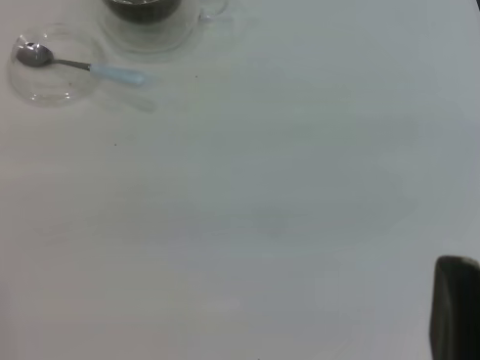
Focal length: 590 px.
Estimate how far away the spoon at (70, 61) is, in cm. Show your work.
Real span ~ 12.0 cm
Edge pixels: (17, 52), (144, 74)
Span in the image = sqrt((144 - 17)**2 + (74 - 52)**2) = 129 px
Distance from the camera = focal length * real span / span in the image = 590 * 12.0 / 129 = 54.9 cm
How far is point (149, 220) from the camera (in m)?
0.494
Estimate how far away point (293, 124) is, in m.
0.550
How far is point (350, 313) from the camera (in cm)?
46.5
